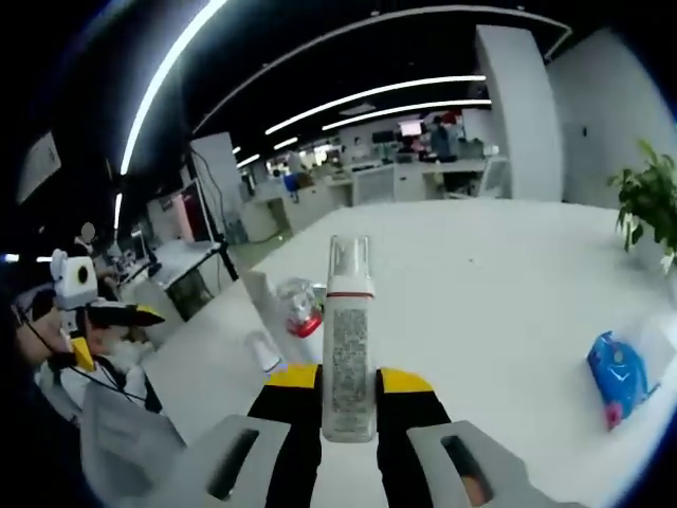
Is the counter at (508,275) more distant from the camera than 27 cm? yes
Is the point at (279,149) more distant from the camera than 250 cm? yes
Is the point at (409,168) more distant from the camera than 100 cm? yes
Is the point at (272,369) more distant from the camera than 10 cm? yes
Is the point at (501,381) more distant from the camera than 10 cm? yes
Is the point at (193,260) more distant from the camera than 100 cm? no
